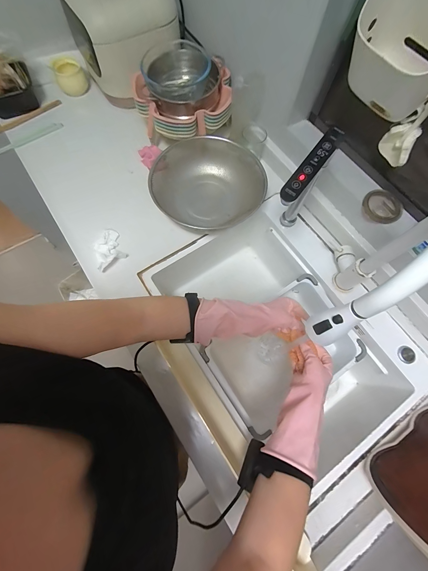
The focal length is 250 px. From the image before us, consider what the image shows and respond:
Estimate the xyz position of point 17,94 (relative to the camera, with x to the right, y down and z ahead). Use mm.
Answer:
(-546, -529, 700)

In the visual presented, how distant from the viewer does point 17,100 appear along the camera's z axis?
71.5 centimetres

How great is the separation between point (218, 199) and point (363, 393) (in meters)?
0.66

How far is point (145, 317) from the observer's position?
362 mm

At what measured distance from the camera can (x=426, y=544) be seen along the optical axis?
0.33 meters

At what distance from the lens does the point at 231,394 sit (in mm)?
569

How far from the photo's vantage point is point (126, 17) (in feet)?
1.99

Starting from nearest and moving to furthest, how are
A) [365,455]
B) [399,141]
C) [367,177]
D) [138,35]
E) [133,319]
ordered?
[133,319], [399,141], [365,455], [367,177], [138,35]

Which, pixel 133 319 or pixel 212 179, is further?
pixel 212 179

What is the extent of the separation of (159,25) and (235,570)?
104.0cm

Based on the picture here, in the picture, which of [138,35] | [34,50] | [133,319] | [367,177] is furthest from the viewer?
[34,50]

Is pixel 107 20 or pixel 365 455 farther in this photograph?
pixel 107 20

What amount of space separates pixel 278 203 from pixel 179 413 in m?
0.59

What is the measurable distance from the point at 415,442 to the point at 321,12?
2.620ft

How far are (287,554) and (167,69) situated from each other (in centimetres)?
99.7

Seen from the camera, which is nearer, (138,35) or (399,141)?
(399,141)

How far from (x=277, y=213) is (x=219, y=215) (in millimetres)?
158

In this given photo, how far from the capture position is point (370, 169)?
560 mm

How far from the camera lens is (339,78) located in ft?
1.78

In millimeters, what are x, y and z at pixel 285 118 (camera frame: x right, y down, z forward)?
(175, -411, 621)

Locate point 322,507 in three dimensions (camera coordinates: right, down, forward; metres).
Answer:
(0.205, 0.420, 0.479)

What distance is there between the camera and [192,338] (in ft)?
1.36

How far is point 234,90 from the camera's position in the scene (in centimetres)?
62.7
